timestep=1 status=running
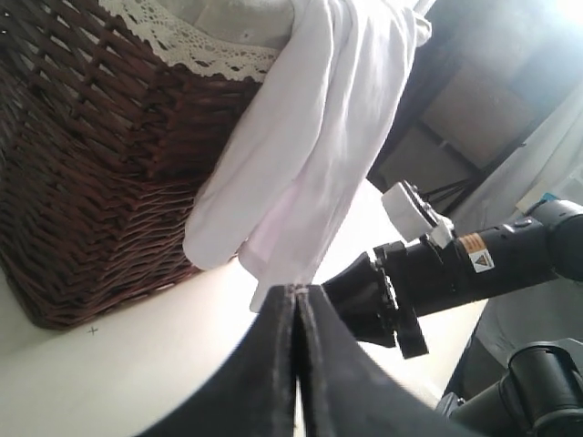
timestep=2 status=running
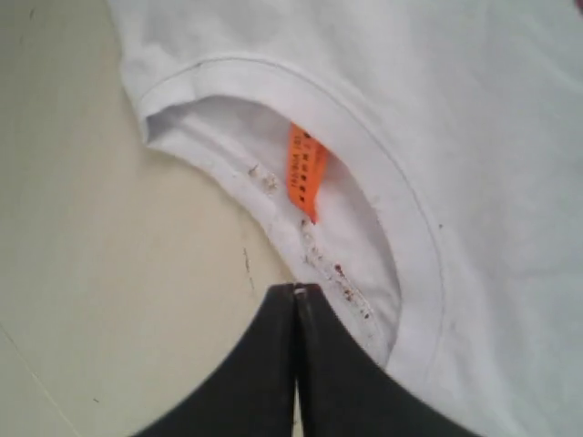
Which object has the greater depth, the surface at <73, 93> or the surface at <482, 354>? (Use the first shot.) surface at <482, 354>
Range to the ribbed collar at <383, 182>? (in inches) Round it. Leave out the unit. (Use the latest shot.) 7
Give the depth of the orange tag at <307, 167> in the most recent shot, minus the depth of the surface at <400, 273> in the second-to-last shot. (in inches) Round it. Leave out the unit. -7
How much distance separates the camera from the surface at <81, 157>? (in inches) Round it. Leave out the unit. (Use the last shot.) 12
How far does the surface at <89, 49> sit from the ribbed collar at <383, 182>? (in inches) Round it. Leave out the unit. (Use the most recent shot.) 8
